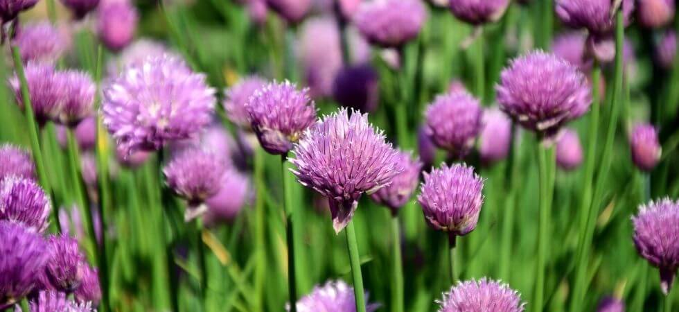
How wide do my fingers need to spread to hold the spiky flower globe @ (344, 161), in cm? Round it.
3 centimeters
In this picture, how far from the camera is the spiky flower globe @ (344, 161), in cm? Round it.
35 centimeters
